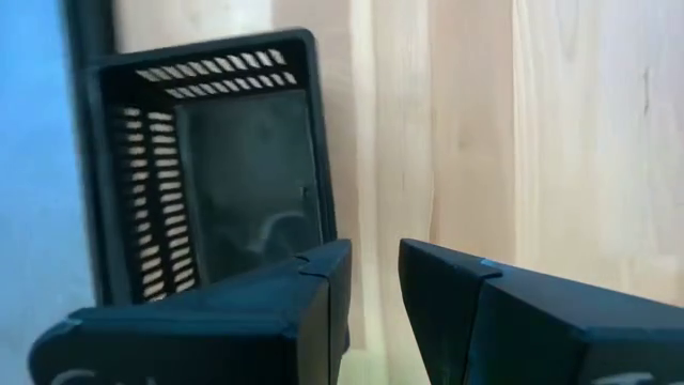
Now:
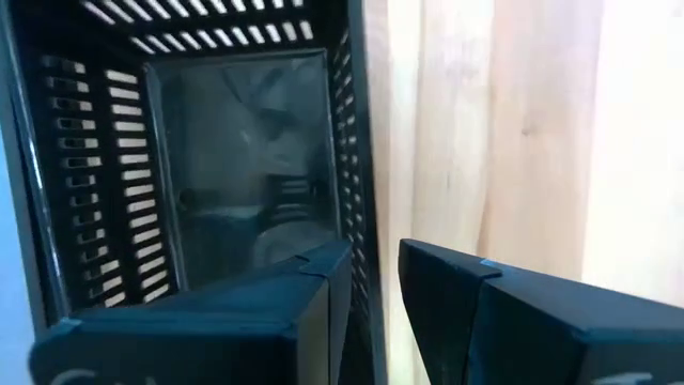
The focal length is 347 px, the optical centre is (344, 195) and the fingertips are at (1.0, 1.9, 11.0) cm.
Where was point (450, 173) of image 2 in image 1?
[404, 180]
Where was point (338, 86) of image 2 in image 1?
[315, 116]
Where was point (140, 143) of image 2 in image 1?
[173, 163]
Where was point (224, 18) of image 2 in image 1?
[231, 74]
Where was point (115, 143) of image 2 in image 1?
[156, 163]
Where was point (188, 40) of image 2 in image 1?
[207, 88]
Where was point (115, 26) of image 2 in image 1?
[157, 83]
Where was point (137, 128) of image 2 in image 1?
[171, 152]
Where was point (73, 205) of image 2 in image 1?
[129, 206]
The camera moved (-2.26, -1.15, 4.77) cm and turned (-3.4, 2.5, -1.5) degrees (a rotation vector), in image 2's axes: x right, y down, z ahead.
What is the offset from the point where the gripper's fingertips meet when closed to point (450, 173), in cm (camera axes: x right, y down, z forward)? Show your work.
In image 1: (404, 180)
Lens distortion: small
Without the rotation = (404, 180) rotated by (3.4, -2.5, 1.5) degrees = (389, 161)
Shift in x = 389 - 450 = -61 px
Pixels from centre = 389 - 344 = 45 px
Depth = (focal length * move right - pixels from centre * move ahead) / shift = (347 * (-2.26) - 45 * 4.77) / (-61) = (-784.22 - 214.65) / (-61) = -998.87 / (-61) = 16.4 cm
Right of the camera = (x - centre x) * depth / focal length = (450 - 344) * 16.4 / 347 = 5.0 cm
Down from the camera = (y - centre y) * depth / focal length = (173 - 195) * 16.4 / 347 = -1.0 cm
From the fingertips = (right, down, depth) - fingertips = (5.0, -1.0, 16.4) - (1.0, 1.9, 11.0) = (4.0, -2.9, 5.4) cm
Between the fingers? no
